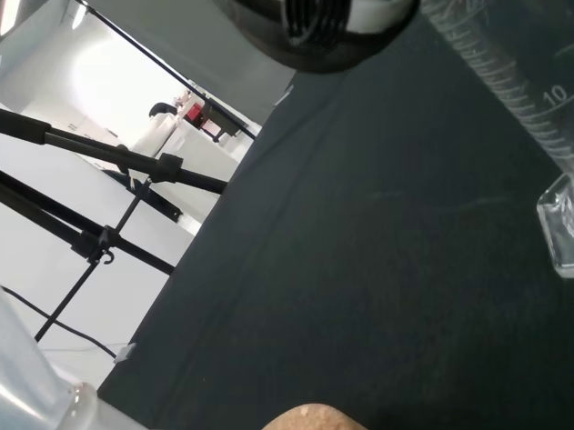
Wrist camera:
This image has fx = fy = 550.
Looking through the camera, the spot at column 339, row 135 is about 44 cm away.
In this image, the depth of the spot at column 114, row 41 is roughly 719 cm.
The distance of the spot at column 53, row 83 from the spot at column 48, row 63 is about 25 cm.
